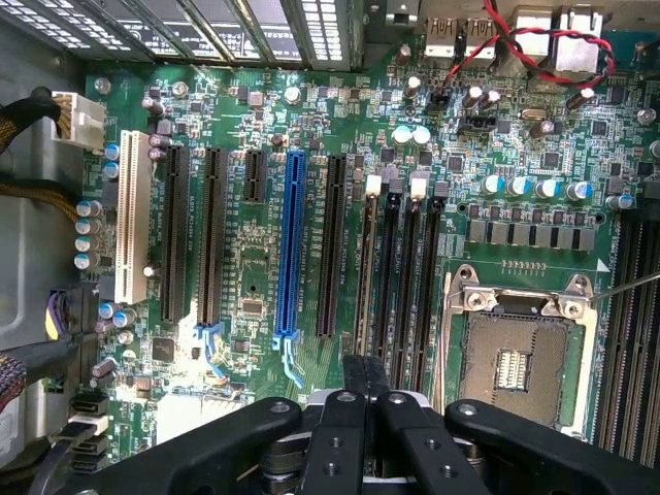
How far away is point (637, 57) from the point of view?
7.35 inches

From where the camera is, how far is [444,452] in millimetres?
82

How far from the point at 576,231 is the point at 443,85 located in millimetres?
94

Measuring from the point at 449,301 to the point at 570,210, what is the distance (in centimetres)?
7.4

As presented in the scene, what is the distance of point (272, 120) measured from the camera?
20.4 centimetres

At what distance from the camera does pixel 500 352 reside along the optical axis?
202 millimetres

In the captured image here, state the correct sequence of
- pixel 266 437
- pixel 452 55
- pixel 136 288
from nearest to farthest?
pixel 266 437 < pixel 452 55 < pixel 136 288

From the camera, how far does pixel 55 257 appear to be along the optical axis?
0.671 feet

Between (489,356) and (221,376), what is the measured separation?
0.134 metres

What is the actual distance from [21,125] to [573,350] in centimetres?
26.1

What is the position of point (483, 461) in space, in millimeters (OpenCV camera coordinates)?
(37, 51, 97)

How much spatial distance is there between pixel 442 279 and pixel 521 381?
0.212ft

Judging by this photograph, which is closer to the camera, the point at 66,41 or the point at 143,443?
the point at 66,41

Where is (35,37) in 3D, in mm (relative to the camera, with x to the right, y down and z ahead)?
(-134, -98, 184)

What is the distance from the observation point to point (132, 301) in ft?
0.658

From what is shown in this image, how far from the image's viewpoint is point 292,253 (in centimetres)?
19.9

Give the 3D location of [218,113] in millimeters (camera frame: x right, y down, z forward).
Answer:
(-57, -70, 206)

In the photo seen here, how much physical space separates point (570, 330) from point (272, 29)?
19.5 centimetres

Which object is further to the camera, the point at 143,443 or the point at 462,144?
the point at 143,443

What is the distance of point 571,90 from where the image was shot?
193 millimetres

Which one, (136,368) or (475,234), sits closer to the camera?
(475,234)

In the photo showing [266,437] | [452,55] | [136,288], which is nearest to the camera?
[266,437]

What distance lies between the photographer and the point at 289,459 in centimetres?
9.8
